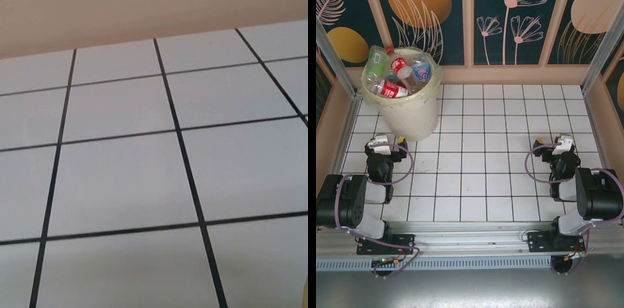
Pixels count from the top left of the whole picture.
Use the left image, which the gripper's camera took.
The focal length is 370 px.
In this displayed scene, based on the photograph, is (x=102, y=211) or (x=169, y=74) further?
(x=169, y=74)

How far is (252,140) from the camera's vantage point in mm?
295

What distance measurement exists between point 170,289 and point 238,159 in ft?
0.380

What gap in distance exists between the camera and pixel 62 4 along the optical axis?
1.439 ft

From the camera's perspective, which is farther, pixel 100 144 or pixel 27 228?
pixel 100 144

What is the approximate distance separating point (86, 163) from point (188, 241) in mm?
105

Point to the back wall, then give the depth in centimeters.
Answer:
(96, 5), 44.6 centimeters

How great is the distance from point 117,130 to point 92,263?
0.435 feet

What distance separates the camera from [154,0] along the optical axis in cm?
45.2

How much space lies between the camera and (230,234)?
22.6cm

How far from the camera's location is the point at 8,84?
0.400m

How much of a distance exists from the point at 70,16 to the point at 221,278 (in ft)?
1.206

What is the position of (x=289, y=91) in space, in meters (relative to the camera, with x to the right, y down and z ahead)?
(0.120, -0.056, 0.345)

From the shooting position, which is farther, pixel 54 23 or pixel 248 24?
pixel 248 24

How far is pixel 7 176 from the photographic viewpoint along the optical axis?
10.99 inches

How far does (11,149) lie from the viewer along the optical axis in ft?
1.004

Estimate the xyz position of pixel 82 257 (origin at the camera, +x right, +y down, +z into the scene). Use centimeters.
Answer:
(-4.2, 6.1, 21.8)

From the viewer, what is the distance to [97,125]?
0.325 m
